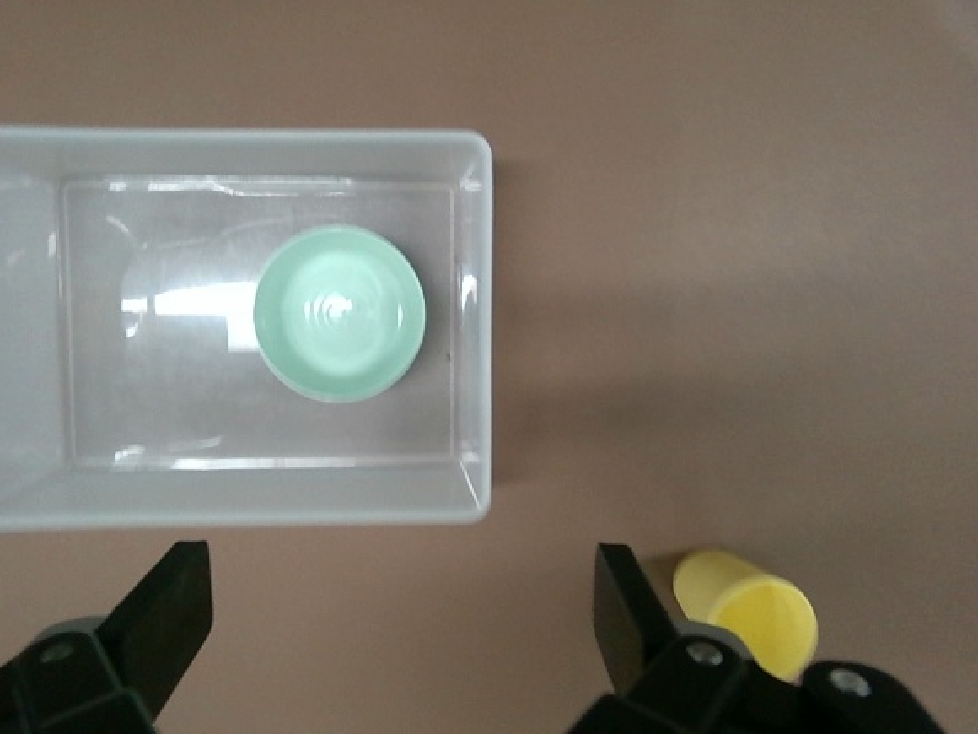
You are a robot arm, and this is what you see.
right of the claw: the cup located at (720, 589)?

yes

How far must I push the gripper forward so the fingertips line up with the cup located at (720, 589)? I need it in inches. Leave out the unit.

10.8

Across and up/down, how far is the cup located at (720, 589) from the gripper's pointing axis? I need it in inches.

right by 7.9; down by 5.4

